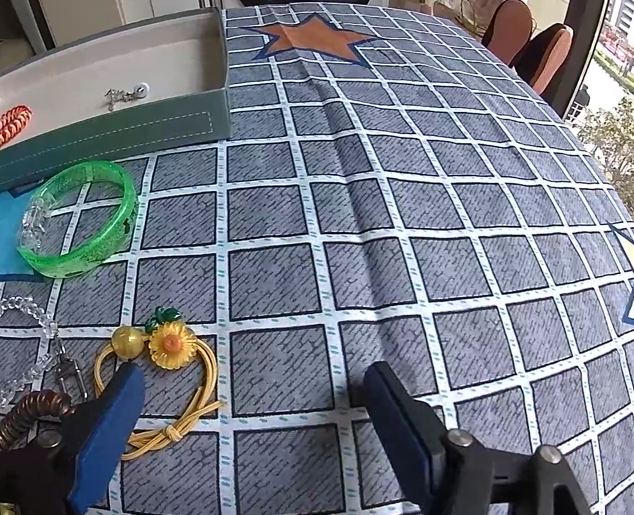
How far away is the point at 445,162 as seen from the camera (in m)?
0.206

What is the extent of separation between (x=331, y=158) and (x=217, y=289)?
102 millimetres

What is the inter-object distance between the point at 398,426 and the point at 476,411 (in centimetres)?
5.9

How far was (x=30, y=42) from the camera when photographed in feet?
2.278

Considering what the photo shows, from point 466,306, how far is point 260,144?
0.476 feet

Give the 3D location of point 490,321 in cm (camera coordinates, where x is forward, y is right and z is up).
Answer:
(14.5, 8.1, -2.8)

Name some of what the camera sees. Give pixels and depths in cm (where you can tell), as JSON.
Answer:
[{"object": "grey-green tray", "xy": [63, 145], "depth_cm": 16.4}, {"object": "clear bead bracelet", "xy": [1, 355]}, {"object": "green bangle", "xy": [81, 224]}, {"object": "yellow sunflower cord tie", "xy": [172, 344]}, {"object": "orange spiral hair tie", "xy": [7, 128]}, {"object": "brown spiral tie", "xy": [35, 412]}]

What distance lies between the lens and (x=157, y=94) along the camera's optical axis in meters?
0.231

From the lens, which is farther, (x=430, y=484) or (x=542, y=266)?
(x=542, y=266)

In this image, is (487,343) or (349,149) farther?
(349,149)

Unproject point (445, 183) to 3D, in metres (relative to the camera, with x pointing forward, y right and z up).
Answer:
(0.195, 0.077, 0.044)

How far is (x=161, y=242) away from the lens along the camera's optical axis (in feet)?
0.510

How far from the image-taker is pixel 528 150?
0.229 m

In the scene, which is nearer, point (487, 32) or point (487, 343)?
point (487, 343)

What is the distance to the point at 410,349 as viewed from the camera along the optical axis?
135 mm

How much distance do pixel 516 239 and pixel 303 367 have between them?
0.138 meters

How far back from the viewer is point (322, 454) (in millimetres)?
110

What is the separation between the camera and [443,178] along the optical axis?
197 mm
